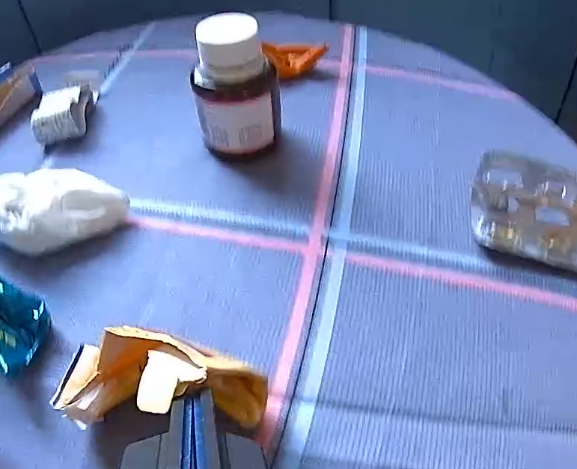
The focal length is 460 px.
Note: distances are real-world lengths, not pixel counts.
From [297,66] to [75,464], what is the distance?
25.9 cm

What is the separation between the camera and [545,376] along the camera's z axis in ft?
0.548

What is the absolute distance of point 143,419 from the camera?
155 millimetres

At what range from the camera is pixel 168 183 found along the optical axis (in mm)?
233

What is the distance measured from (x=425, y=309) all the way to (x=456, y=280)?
2.3cm

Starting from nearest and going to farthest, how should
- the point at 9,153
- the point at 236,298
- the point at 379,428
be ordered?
the point at 379,428 < the point at 236,298 < the point at 9,153

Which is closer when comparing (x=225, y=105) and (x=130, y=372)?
(x=130, y=372)

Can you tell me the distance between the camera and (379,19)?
62.3 cm

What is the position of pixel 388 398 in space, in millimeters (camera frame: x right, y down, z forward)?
(39, 60, 163)

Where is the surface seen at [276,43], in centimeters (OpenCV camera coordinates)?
(-0.4, -14.2, 32.4)

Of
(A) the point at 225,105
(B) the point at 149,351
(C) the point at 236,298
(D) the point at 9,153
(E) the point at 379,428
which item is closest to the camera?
(B) the point at 149,351

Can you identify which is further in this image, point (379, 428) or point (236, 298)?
point (236, 298)

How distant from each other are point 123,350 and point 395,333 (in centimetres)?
10.6

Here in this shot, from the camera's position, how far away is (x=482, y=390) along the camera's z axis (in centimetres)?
16.4

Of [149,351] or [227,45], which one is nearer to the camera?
[149,351]

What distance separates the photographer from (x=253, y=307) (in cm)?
18.7

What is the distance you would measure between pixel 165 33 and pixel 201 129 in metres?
0.161

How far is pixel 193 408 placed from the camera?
104mm

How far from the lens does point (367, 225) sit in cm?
21.5

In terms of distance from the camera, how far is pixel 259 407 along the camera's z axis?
0.151m

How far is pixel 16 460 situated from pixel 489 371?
19.3cm

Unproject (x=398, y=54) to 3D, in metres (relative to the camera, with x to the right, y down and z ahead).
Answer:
(0.085, -0.132, 0.316)

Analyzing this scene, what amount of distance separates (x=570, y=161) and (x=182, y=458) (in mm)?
279
